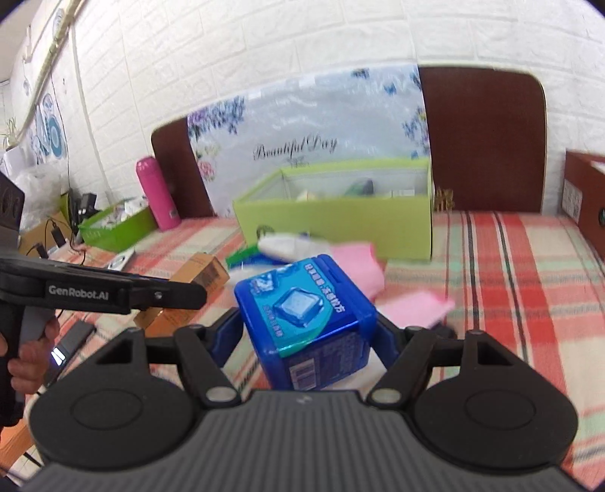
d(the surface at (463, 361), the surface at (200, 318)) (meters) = 0.325
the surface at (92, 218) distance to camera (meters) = 0.725
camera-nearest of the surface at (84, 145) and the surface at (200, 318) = surface at (200, 318)
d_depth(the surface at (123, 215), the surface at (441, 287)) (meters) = 0.401
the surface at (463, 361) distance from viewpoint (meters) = 0.067
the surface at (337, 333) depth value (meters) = 0.107
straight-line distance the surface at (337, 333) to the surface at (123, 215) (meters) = 0.795
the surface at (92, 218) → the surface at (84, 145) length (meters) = 0.354
